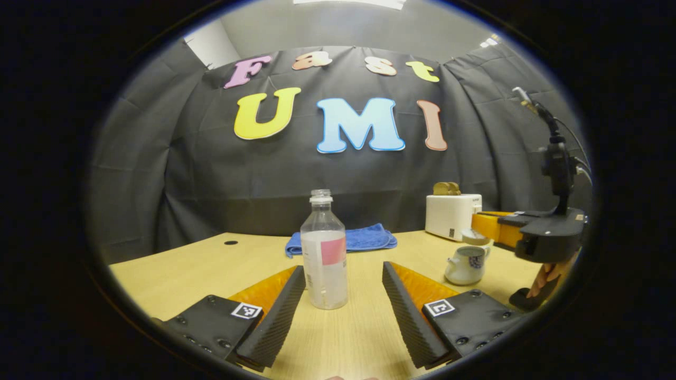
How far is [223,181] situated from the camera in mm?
649

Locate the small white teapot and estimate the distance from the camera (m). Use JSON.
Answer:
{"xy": [466, 266], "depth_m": 0.201}

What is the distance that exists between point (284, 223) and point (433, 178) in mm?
689

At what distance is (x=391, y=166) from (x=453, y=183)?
263 mm

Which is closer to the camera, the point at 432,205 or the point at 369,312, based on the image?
the point at 369,312

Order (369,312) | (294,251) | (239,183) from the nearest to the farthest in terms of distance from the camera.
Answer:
(369,312), (294,251), (239,183)

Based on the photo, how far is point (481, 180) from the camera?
67.2 centimetres

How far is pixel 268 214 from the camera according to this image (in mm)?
661

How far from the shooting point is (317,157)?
657 millimetres

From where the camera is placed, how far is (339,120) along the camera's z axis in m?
0.656

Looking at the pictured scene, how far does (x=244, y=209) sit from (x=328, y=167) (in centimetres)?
42.5

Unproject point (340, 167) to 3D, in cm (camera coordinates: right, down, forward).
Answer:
(0.5, -11.1, 65.6)

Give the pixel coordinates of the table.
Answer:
[174,264]

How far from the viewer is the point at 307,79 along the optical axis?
0.676m

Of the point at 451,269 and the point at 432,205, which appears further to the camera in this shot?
the point at 432,205

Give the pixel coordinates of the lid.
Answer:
[476,237]

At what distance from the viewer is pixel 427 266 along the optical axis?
32.5cm

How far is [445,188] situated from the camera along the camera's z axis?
521 mm

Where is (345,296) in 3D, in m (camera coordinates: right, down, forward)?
(0.009, 0.188, 0.220)

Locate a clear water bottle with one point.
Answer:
(323, 254)

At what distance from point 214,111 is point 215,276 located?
95.0cm

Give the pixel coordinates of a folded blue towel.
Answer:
(348, 240)
